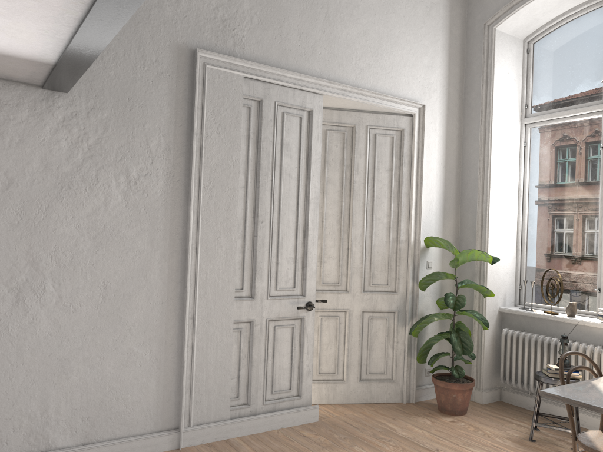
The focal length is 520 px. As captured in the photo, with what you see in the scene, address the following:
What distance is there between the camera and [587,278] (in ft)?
15.9

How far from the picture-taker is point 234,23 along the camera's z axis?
4.04 metres

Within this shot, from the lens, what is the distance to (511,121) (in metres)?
5.37

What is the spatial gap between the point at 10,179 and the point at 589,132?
4.83 m

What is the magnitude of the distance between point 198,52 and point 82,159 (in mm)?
1158

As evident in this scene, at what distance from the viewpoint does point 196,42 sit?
3.87 m

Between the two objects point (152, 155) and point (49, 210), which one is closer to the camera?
point (49, 210)

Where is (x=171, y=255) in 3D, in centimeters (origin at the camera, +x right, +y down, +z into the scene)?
(-94, 18, 378)

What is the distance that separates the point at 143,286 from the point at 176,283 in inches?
9.6

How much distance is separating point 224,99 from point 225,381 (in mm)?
2168

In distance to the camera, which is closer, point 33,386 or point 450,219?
point 33,386

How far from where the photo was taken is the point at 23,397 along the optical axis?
3270 mm

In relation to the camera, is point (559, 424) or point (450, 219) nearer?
point (559, 424)

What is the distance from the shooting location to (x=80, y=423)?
136 inches

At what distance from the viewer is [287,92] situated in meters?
4.33

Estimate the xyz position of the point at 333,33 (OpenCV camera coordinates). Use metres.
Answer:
(0.28, -1.72, 4.56)

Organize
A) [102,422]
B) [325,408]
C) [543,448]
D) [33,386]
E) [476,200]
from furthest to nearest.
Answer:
[476,200] > [325,408] > [543,448] > [102,422] > [33,386]

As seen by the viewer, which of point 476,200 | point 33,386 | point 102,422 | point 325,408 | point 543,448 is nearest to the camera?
point 33,386

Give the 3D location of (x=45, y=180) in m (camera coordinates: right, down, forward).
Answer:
(-1.63, -0.32, 3.33)

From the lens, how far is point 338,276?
5.00m

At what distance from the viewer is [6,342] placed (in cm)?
322

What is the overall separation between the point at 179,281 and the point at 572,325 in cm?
349

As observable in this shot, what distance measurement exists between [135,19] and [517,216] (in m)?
4.07
